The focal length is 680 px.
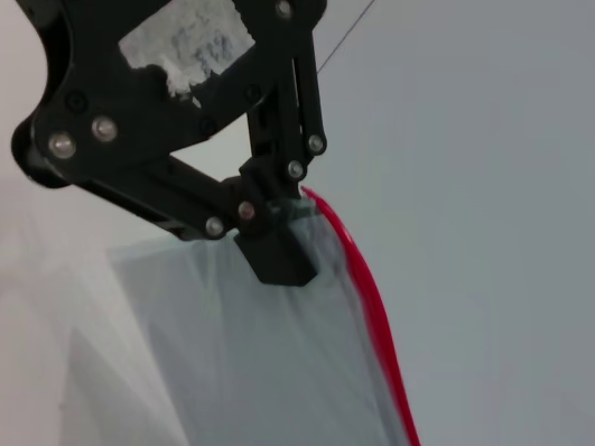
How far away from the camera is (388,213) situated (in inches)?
13.40

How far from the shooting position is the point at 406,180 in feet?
1.10

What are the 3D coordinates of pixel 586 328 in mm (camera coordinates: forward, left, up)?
(258, -108, -40)

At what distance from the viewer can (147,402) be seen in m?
0.25

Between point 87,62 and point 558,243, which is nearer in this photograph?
point 87,62

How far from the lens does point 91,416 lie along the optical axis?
0.776 ft

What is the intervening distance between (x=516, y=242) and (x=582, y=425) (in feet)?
0.24

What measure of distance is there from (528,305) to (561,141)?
6.7cm

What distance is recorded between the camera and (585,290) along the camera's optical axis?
0.26 m

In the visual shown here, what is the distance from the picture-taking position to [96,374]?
244 mm

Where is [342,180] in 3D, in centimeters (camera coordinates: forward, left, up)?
(37.0, -2.4, 2.3)

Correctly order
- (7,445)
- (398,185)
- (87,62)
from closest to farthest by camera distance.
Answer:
(87,62) → (7,445) → (398,185)

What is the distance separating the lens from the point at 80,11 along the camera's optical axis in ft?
0.31

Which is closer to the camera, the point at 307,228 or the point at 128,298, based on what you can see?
the point at 307,228

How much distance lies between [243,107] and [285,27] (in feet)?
0.05

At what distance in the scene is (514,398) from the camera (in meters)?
0.28

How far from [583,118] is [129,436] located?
0.686 feet

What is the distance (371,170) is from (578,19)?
0.12 metres

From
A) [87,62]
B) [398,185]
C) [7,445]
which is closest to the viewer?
[87,62]

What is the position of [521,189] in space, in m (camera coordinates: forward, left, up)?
(0.286, -0.093, 0.014)

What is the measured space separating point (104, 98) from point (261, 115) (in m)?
0.03

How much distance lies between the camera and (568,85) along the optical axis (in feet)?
0.91

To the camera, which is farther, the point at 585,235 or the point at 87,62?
the point at 585,235
